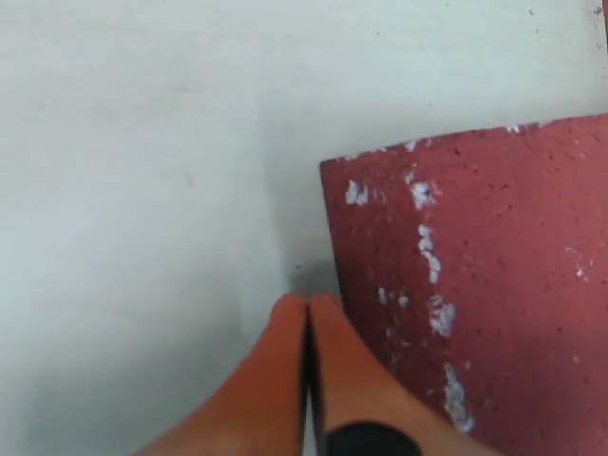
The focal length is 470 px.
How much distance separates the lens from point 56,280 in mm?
125

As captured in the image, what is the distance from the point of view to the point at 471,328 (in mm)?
112

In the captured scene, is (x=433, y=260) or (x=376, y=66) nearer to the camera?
(x=433, y=260)

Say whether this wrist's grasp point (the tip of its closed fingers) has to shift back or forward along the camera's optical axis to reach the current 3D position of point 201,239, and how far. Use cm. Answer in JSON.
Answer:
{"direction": "forward", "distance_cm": 2.3}

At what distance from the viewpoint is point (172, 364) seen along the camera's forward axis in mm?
137

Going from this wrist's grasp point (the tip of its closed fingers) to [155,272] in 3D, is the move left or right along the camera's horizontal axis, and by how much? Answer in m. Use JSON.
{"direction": "left", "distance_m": 0.044}

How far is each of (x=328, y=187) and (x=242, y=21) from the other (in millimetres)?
60

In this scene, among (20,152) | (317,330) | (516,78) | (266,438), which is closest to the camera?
(266,438)

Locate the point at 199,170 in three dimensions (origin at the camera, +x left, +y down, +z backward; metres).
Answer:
(0.032, -0.011, -0.142)

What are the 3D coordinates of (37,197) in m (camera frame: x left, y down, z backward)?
(0.069, -0.002, -0.123)

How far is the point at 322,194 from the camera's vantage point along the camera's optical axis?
162 millimetres

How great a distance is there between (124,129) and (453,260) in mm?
96

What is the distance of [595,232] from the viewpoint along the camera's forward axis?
140 mm

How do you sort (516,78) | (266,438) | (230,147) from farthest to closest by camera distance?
(516,78)
(230,147)
(266,438)

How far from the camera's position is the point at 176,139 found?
14.0cm

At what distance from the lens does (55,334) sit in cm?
12.4

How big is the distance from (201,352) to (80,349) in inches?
1.31

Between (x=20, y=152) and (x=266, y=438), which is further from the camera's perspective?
(x=20, y=152)

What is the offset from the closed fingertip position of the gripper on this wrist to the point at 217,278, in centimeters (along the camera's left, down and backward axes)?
(2.8, -1.0, -2.4)

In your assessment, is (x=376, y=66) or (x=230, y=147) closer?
(x=230, y=147)

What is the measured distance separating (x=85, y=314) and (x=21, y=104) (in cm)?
5.8

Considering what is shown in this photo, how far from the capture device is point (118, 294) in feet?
0.430

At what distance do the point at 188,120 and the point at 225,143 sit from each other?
0.043 feet

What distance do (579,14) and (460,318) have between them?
19.6 cm

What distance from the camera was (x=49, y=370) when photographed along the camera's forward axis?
4.85 inches

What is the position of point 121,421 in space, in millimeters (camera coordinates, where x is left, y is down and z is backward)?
(50, 59, -130)

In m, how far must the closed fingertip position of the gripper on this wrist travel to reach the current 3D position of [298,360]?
0.035
